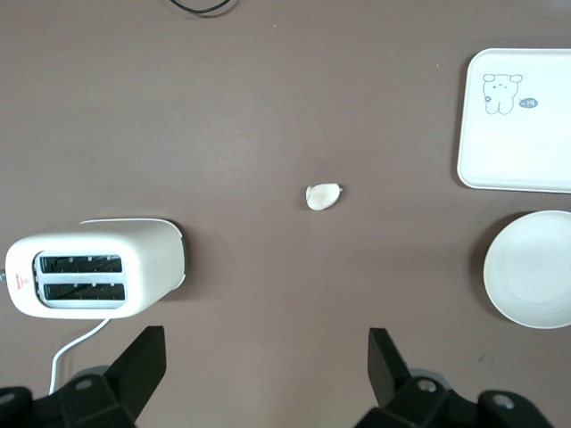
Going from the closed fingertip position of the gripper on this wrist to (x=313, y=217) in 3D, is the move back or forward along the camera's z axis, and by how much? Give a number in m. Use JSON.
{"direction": "forward", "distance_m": 0.444}

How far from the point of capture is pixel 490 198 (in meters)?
0.57

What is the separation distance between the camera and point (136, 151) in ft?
2.05

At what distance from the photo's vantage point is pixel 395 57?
563 millimetres

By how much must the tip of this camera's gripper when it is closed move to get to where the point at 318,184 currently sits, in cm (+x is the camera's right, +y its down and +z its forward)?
(6.3, -12.1, 43.6)

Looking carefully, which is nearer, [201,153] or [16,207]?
[201,153]

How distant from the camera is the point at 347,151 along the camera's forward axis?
58.9 cm

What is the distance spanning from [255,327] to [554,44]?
68.2 centimetres

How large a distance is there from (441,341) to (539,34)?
528 mm

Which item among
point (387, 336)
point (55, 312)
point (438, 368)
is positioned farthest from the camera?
point (438, 368)

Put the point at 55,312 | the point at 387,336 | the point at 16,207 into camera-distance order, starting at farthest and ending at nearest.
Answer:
1. the point at 16,207
2. the point at 55,312
3. the point at 387,336

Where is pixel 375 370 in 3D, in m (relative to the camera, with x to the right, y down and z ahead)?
(0.035, 0.061, 0.138)

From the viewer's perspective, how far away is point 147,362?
5.25 inches

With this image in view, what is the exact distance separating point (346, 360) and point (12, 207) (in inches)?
27.55

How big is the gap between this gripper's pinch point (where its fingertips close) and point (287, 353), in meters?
0.52

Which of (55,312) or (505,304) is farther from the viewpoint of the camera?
(505,304)

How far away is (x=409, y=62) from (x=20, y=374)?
3.129 feet

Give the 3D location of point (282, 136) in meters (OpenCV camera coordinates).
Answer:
(-0.010, -0.140, 0.597)

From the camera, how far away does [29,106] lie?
0.64 m

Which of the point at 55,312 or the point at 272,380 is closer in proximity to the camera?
the point at 55,312

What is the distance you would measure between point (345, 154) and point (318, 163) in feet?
0.16

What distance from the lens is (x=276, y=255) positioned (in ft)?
2.04

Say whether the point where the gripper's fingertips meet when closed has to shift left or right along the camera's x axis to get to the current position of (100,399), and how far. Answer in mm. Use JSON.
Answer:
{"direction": "left", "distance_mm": 44}

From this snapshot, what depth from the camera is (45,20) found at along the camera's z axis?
0.61 m

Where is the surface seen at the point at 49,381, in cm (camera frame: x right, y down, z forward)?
(-48.7, 33.3, 69.9)

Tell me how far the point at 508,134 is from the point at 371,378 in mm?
562

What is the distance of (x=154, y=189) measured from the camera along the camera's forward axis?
2.068 ft
